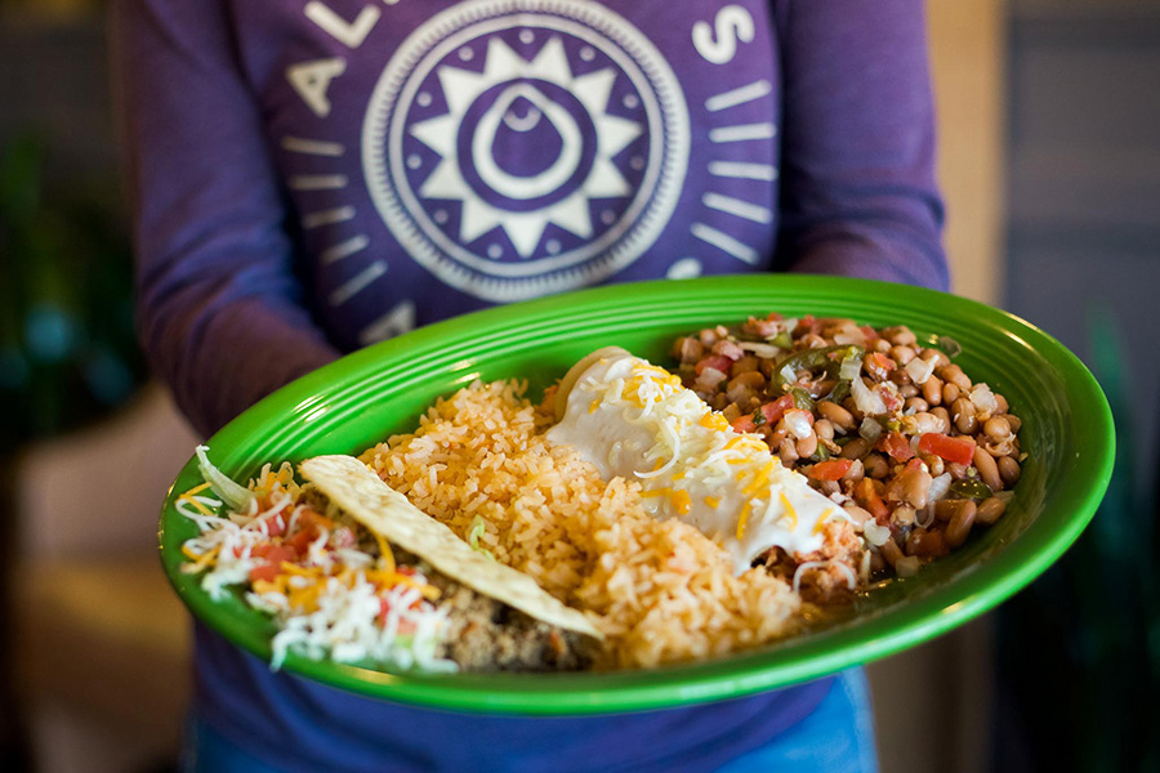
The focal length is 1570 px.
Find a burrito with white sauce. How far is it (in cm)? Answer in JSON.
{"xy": [687, 458], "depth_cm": 55.1}
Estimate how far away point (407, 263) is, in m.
0.69
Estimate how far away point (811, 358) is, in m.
0.59
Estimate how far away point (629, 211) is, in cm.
69.1
